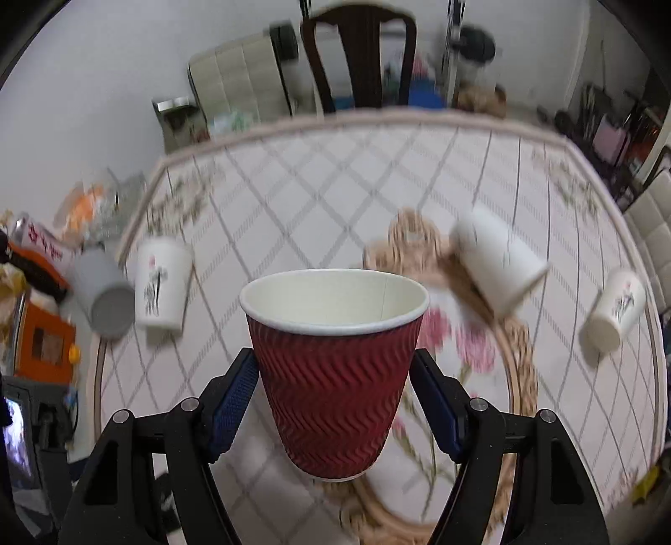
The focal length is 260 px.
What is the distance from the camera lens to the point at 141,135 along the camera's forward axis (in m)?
0.58

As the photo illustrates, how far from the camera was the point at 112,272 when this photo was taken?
0.742ft

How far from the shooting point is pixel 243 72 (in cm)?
78.2

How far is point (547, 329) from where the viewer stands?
0.20m

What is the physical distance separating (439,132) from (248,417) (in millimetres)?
472

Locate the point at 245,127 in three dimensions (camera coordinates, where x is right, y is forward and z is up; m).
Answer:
(-0.365, 0.884, 0.652)

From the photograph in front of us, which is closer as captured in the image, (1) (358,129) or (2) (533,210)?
(2) (533,210)

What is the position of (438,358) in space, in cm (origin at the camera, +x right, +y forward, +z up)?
(9.3, 20.9, -6.5)

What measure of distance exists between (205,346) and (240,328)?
0.147 ft

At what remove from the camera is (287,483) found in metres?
0.17

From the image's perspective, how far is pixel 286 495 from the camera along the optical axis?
17.0 centimetres

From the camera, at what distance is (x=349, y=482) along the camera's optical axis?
0.17 meters

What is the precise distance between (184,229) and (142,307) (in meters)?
0.15

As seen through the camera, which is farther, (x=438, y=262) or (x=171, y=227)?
(x=171, y=227)

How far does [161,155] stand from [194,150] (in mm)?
509

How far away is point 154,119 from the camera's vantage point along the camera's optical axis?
62.1cm

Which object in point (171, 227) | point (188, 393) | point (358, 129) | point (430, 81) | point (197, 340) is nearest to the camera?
point (188, 393)
